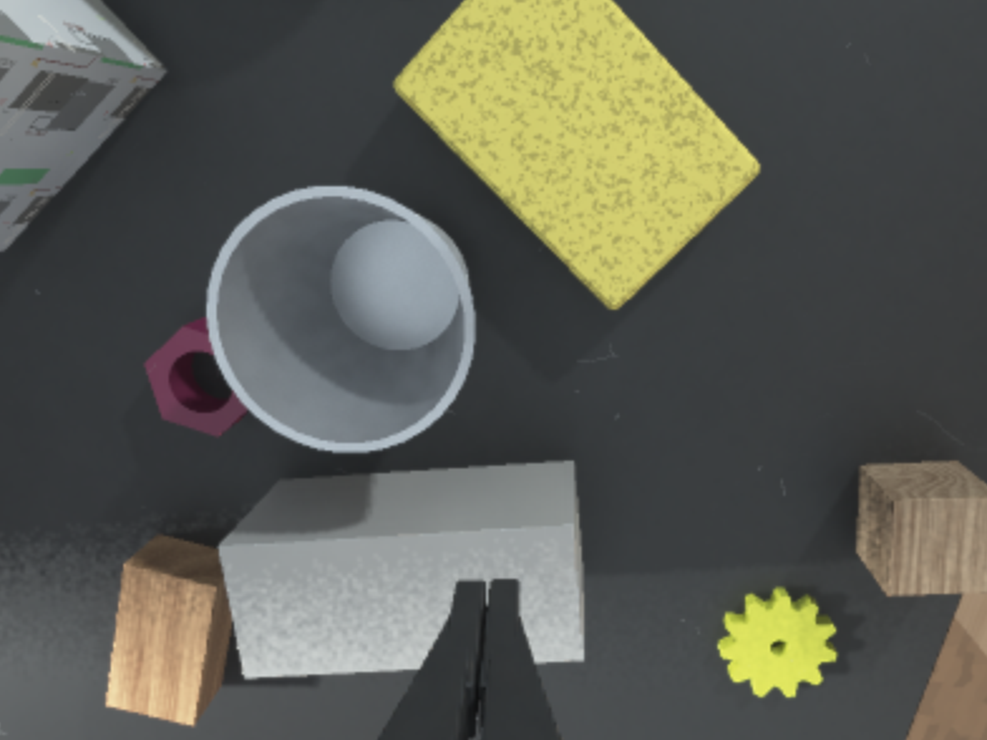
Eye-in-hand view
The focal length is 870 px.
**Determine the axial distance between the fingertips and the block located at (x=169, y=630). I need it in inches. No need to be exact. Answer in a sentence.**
The along-axis distance from the fingertips to the block located at (x=169, y=630) works out to 6 inches.

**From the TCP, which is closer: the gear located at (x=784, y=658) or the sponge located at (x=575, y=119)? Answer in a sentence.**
Out of the gear located at (x=784, y=658) and the sponge located at (x=575, y=119), the TCP is closer to the sponge.

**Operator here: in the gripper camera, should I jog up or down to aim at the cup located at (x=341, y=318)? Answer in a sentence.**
In my own camera frame, to point at the cup located at (x=341, y=318) I have to go up.

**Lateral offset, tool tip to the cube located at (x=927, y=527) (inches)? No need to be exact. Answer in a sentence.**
In the left-right direction, the cube located at (x=927, y=527) is displaced from the claw by 6 inches to the right.

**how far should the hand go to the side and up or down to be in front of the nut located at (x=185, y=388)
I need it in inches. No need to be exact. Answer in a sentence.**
To point right at the nut located at (x=185, y=388), I need to shift 5 inches to the left and 0 inches up.

